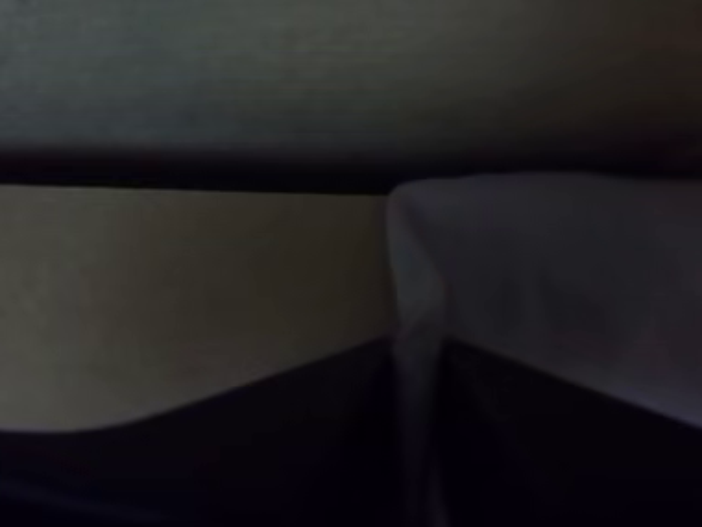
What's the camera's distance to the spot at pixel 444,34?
~0.115 metres
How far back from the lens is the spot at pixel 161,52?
~0.120 metres
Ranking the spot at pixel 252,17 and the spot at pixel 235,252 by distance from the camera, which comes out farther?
the spot at pixel 235,252
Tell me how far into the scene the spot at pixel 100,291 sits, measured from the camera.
~0.128 metres
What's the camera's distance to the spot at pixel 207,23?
~0.113 metres
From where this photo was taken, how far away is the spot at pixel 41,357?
~0.122 metres
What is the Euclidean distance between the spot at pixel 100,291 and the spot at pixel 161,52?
~0.051 metres
